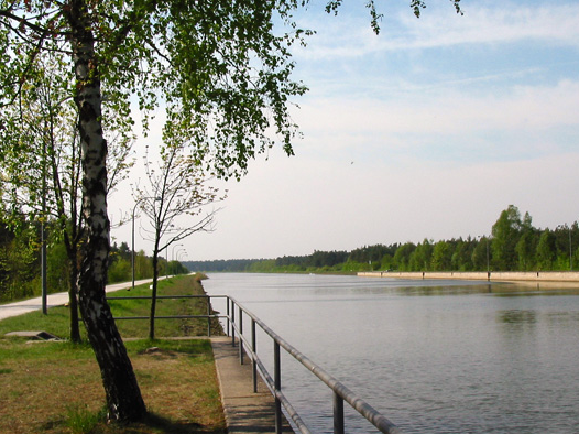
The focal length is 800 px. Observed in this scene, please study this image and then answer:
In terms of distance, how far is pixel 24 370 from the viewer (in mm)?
13709

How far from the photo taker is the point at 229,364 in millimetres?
13879

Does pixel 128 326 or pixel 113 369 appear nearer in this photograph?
pixel 113 369

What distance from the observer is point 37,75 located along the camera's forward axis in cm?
914

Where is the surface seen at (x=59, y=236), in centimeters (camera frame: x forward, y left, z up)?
(1706, 475, -39)

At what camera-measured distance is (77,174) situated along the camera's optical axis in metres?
17.4

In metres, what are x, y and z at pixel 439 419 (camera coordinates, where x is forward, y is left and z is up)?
(11.81, -2.22, -2.98)

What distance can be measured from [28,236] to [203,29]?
1151 cm

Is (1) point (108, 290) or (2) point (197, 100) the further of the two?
(1) point (108, 290)

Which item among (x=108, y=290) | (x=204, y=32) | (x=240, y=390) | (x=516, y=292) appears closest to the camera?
(x=204, y=32)

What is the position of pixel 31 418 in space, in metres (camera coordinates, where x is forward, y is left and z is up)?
(9.62, 2.98, -2.32)

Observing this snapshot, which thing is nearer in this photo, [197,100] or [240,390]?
[197,100]

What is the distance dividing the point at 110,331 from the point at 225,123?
8.55 feet

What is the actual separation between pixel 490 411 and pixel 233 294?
177 ft

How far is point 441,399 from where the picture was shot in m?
13.5

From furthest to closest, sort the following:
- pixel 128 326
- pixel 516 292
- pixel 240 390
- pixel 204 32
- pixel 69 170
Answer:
1. pixel 516 292
2. pixel 128 326
3. pixel 69 170
4. pixel 240 390
5. pixel 204 32

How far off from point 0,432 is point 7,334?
11.3 metres

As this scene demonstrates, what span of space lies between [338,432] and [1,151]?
22.3 feet

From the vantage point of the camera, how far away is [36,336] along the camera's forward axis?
19.4 meters

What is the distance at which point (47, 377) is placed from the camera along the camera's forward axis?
12945 millimetres

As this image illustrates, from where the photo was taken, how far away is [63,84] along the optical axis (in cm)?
887

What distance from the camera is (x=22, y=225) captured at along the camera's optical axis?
18.3m

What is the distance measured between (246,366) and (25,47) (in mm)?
6551
